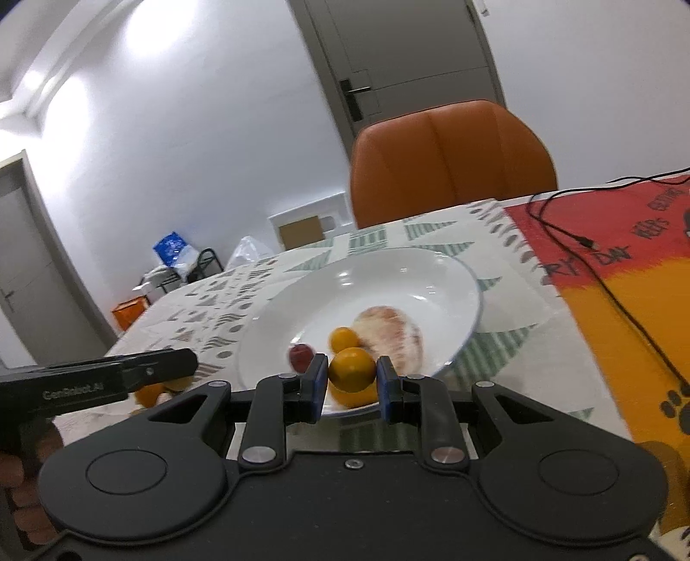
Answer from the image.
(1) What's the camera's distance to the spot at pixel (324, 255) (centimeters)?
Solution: Measured from the camera, the spot at pixel (324, 255) is 47.9 cm away.
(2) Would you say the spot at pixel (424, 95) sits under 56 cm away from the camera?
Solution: No.
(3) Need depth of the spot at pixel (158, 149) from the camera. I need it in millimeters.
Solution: The distance from the camera to the spot at pixel (158, 149) is 1613 mm.
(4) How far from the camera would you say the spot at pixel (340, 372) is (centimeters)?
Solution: From where the picture was taken, the spot at pixel (340, 372) is about 12.4 cm away.
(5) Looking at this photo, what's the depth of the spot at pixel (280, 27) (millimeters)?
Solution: The distance between the lens and the spot at pixel (280, 27) is 1242 mm.
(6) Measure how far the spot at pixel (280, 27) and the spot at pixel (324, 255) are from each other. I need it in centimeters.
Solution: The actual distance between the spot at pixel (280, 27) and the spot at pixel (324, 255) is close to 154.0 cm.
